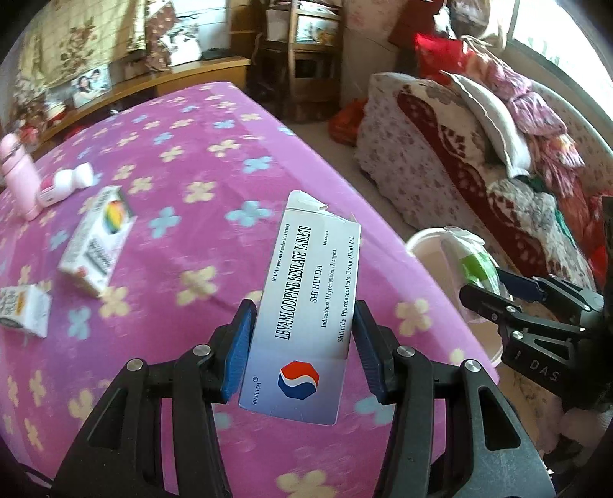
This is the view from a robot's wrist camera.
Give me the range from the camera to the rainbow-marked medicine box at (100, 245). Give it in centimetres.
I'd say 15.8 centimetres.
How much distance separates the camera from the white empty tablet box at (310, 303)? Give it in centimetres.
Estimated at 10.9 centimetres.
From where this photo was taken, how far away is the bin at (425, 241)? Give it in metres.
Roughly 0.379 metres.
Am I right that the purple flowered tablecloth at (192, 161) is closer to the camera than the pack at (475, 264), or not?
no
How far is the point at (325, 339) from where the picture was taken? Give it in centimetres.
10.2 centimetres or so.
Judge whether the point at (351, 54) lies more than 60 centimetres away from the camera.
yes
